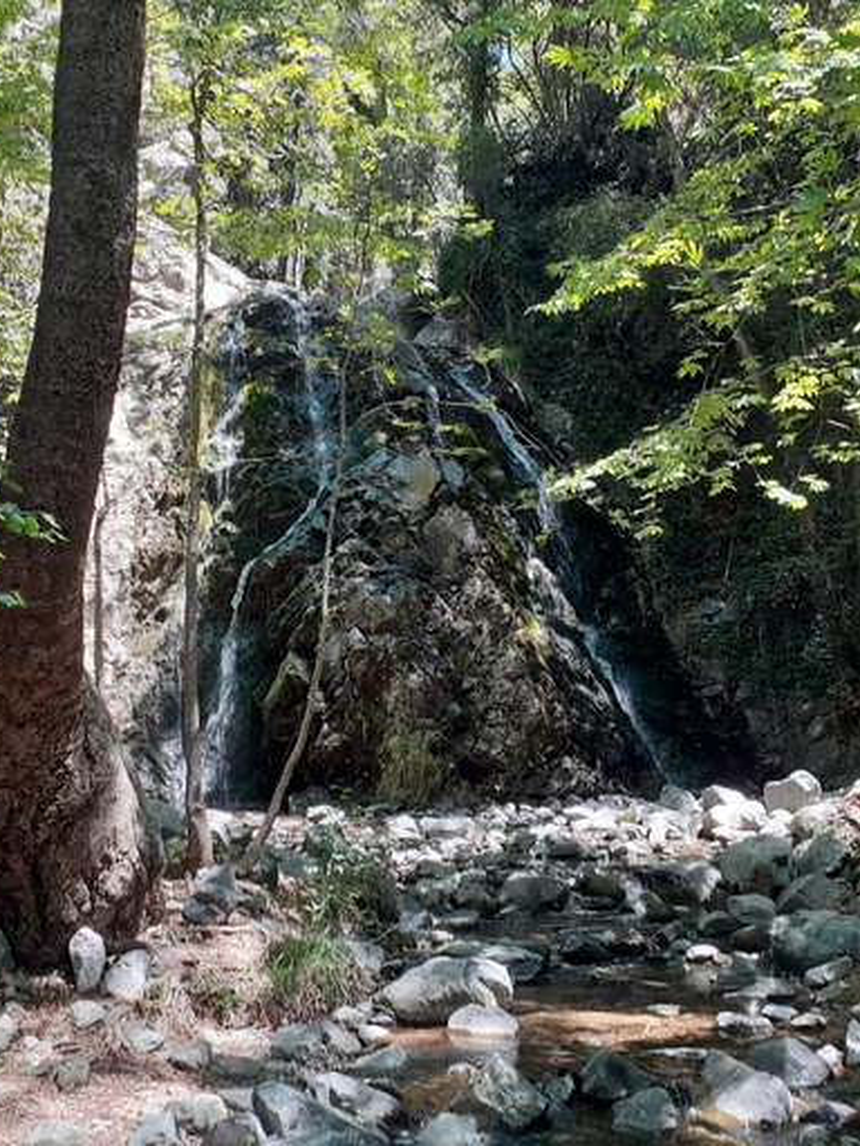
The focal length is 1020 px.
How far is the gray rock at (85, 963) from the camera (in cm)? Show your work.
Edges: (81, 926), (94, 990)
Actual span ≈ 29.8 cm
Span in the image = √((94 − 81)² + (990 − 926)²) = 65 px
Depth = focal length × actual span ÷ span in the image = 1020 × 29.8 ÷ 65 = 467.6 cm
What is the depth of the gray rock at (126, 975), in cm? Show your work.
Edges: (131, 949), (131, 1002)
Actual span ≈ 24.2 cm
Span in the image = 1002 − 949 = 53 px
Depth = focal length × actual span ÷ span in the image = 1020 × 24.2 ÷ 53 = 465.7 cm
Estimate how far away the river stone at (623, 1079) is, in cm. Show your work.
Edges: (579, 1085), (658, 1085)
Actual span ≈ 33.4 cm
Span in the image = 658 − 579 = 79 px
Depth = focal length × actual span ÷ span in the image = 1020 × 33.4 ÷ 79 = 431.2 cm
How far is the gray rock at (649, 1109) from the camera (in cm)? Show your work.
Edges: (612, 1111), (679, 1111)
Actual span ≈ 26.3 cm
Span in the image = 679 − 612 = 67 px
Depth = focal length × actual span ÷ span in the image = 1020 × 26.3 ÷ 67 = 400.4 cm
